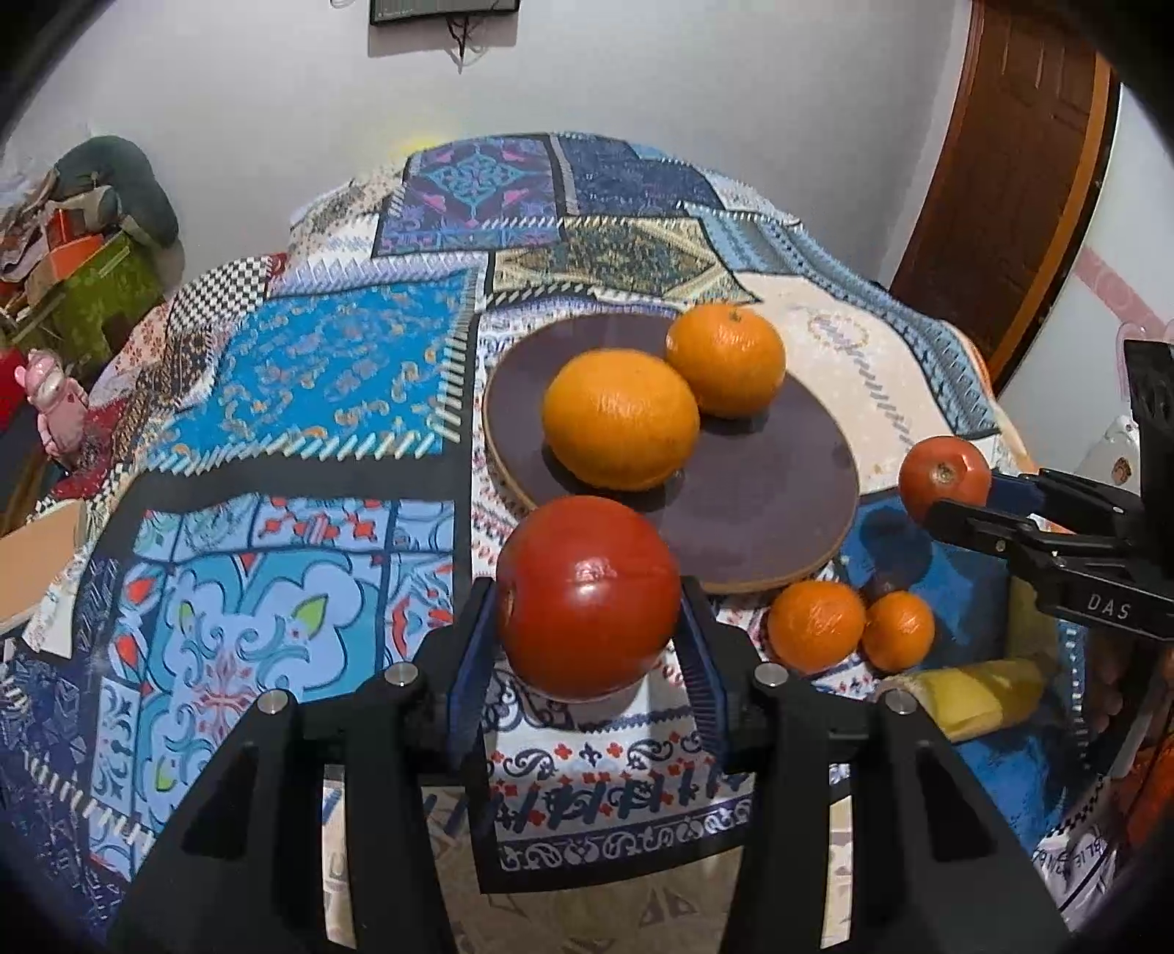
[request] If you moved straight from the lens to each object at the same pace, which trip, to the yellow fruit at (x=621, y=422) or the red tomato at (x=588, y=581), would be quicker?
[reply] The red tomato
[request] If a robot cleared objects in order of distance from the camera, nearest first, would the yellow fruit at (x=621, y=422) be cleared before the red tomato at (x=588, y=581)?
[reply] No
